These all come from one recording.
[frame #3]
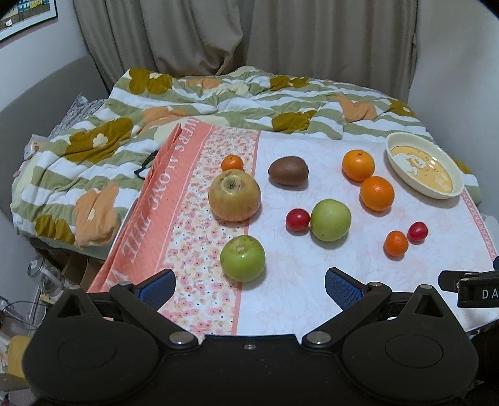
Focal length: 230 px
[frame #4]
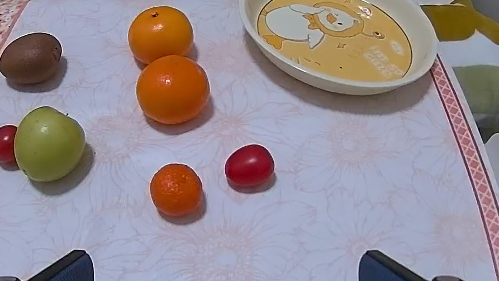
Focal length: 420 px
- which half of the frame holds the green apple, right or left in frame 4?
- Left.
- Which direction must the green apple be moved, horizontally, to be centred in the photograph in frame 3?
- Left.
